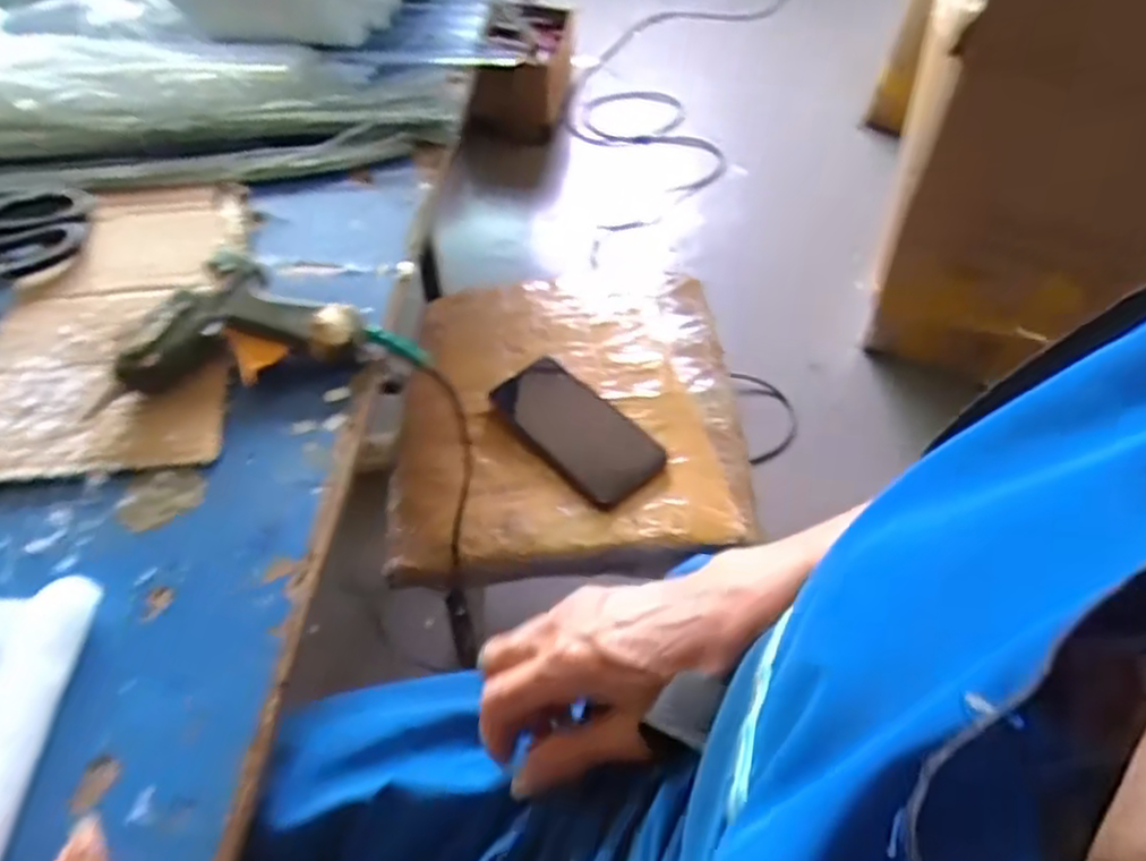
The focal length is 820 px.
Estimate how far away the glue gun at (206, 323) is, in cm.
50.0
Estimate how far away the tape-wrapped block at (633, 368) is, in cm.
78.9
